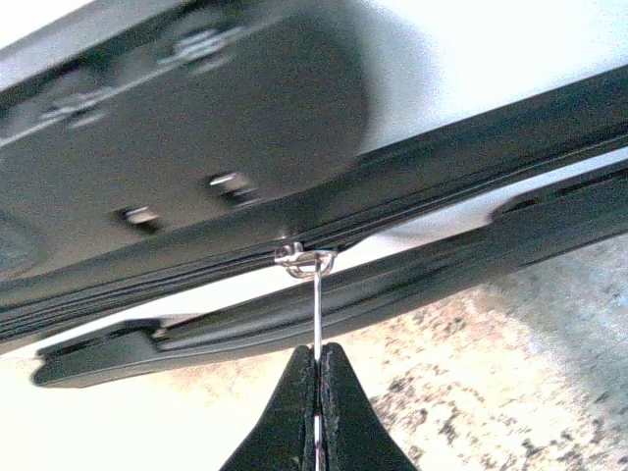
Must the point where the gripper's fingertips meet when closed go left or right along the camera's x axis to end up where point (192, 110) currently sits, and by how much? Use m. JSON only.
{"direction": "left", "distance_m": 0.022}

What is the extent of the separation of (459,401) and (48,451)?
8.87 inches

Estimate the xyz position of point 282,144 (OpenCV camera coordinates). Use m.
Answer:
(-0.006, -0.017, 0.075)

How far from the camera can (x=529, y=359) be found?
16.0cm

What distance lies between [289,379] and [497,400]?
0.124 m

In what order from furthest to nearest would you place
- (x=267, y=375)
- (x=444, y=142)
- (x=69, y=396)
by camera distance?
(x=69, y=396)
(x=267, y=375)
(x=444, y=142)

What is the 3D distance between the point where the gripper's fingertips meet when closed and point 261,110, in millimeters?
62

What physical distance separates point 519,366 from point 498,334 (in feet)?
0.049

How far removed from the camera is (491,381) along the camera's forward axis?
0.162 m

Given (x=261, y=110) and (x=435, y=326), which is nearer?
(x=261, y=110)

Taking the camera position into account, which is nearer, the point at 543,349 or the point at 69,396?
the point at 543,349

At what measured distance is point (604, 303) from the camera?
15.9 cm

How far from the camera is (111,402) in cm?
21.5

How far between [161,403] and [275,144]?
0.609 ft

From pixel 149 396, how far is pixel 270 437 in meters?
0.184

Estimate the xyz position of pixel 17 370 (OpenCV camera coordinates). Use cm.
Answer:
(-19.1, 8.8, 24.4)

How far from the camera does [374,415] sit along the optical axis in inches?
2.47

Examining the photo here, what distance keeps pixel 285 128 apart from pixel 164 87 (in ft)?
0.072

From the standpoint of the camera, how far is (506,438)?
0.153 m

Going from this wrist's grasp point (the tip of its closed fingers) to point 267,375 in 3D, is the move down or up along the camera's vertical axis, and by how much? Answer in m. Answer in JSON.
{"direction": "down", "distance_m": 0.039}

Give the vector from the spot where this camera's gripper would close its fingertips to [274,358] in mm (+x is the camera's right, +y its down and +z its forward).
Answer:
(-22, 31, 99)

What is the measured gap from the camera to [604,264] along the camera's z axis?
164 millimetres

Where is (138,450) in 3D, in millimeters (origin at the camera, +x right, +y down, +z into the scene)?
(-92, 114, 199)

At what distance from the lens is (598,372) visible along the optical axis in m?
0.151

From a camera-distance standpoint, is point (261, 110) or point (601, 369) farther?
point (601, 369)

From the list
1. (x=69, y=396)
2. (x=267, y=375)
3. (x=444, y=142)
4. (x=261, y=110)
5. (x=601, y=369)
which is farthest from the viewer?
(x=69, y=396)

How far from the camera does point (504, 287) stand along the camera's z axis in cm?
17.3
